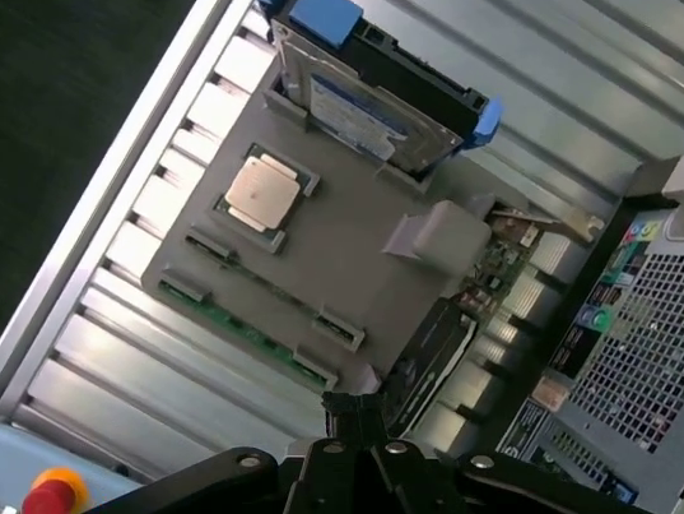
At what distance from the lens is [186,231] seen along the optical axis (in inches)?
13.46

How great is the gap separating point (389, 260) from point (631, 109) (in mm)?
221

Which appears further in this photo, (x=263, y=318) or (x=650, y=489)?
(x=263, y=318)

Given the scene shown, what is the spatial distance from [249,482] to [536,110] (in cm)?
36.7

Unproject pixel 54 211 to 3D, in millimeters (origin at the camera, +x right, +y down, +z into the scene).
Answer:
(-705, -112, 1207)

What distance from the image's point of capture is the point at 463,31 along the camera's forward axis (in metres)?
0.378

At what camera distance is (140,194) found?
37.2 cm

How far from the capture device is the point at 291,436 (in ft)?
1.256

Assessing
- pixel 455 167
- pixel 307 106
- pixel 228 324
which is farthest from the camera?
pixel 455 167

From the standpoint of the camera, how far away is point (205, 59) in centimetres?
36.9

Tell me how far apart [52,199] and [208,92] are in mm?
1035

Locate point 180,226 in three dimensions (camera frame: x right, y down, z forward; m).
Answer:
(-0.119, -0.022, 0.366)

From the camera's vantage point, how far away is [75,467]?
33.3 centimetres

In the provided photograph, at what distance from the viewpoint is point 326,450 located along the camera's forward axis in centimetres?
10.6

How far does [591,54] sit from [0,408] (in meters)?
0.523

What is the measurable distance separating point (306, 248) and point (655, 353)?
0.228 meters

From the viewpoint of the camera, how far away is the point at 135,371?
0.375m

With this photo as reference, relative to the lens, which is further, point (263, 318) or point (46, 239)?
point (46, 239)

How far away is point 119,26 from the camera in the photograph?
1.203m

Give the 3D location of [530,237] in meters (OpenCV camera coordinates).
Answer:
(0.112, -0.011, 0.299)

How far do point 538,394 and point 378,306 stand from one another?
129 mm

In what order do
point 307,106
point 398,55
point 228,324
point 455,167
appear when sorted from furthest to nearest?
point 455,167, point 228,324, point 307,106, point 398,55
